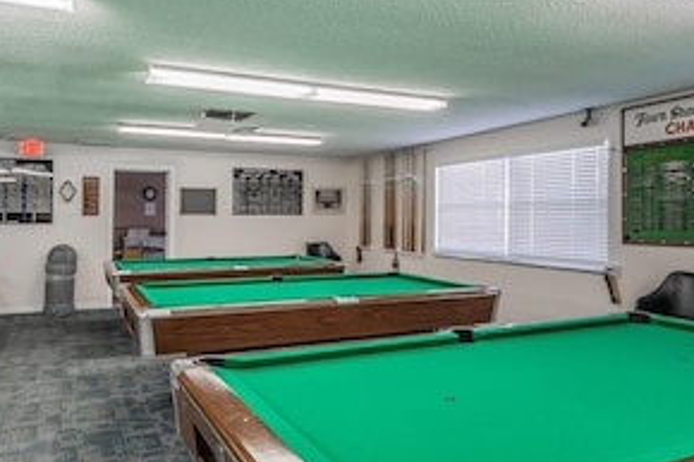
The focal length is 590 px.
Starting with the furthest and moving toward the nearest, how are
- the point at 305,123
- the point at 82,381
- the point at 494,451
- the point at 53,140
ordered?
the point at 53,140, the point at 305,123, the point at 82,381, the point at 494,451

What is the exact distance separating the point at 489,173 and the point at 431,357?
4.87 metres

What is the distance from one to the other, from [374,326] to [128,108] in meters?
3.22

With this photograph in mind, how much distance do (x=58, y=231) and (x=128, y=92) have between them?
3765mm

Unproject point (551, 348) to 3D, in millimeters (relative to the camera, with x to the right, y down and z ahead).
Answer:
(821, 487, 2377)

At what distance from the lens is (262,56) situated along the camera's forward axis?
3.78 metres

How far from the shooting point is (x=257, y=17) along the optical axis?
3107mm

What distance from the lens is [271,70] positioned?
4127mm

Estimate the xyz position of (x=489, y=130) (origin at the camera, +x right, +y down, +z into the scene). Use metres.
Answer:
(1.55, -1.06, 6.71)

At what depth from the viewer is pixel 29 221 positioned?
7541 millimetres

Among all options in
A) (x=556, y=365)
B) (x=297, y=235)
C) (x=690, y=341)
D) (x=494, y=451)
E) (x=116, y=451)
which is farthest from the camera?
(x=297, y=235)

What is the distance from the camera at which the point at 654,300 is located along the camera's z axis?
15.0 feet

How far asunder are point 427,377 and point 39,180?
7251mm

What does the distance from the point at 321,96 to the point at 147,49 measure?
148 cm

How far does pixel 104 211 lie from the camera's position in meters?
7.89

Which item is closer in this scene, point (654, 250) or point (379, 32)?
point (379, 32)

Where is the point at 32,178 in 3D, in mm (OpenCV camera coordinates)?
(-4133, -652, 7605)

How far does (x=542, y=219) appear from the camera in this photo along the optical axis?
6013 millimetres

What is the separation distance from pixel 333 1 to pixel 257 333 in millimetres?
1786

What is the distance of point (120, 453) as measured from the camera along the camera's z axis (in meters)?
3.05

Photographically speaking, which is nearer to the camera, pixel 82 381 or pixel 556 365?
pixel 556 365

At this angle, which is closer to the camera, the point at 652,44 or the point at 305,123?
the point at 652,44

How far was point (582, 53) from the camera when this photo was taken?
3.77 metres
